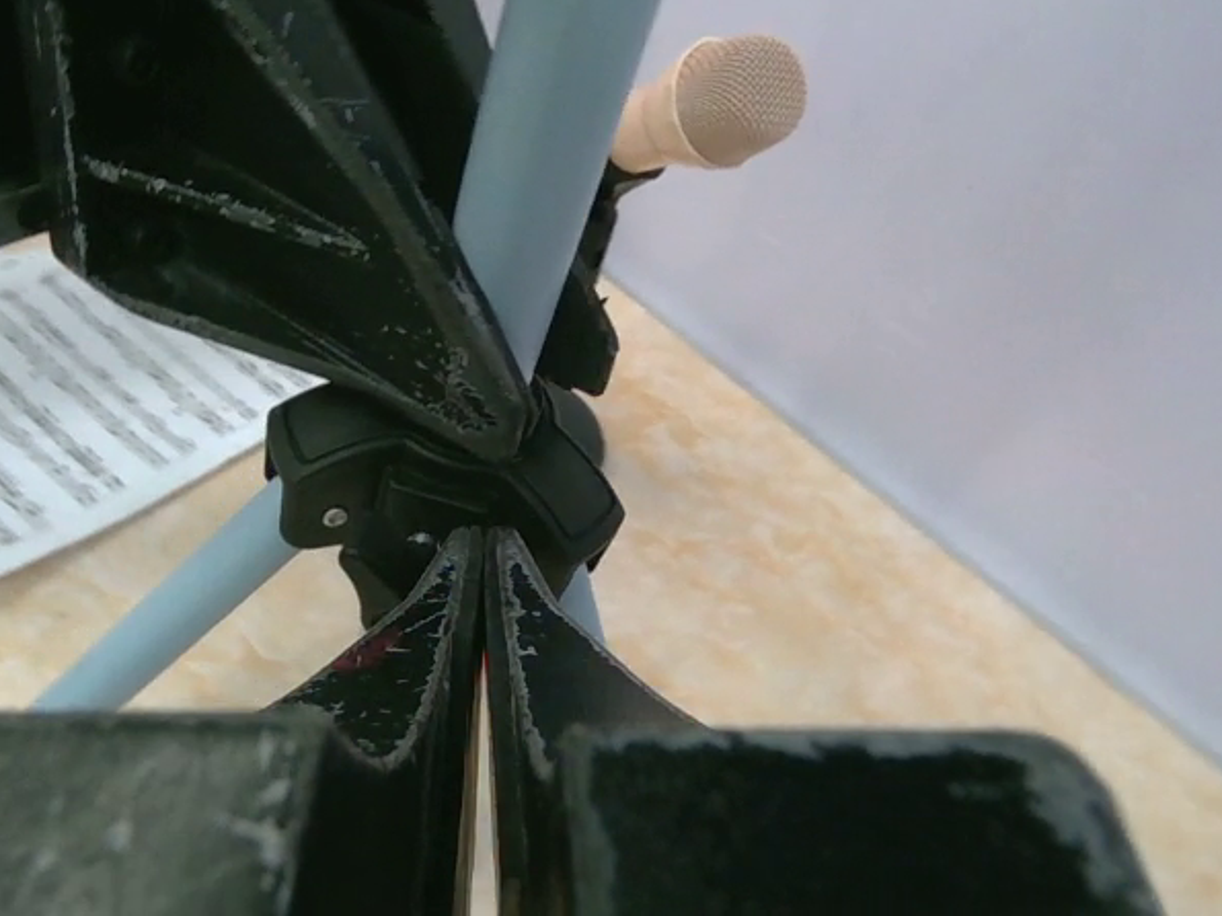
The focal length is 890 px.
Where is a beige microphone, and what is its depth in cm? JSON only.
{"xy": [713, 113], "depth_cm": 33.1}
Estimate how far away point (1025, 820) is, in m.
0.032
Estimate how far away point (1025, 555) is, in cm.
56.4
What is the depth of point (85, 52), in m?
0.125
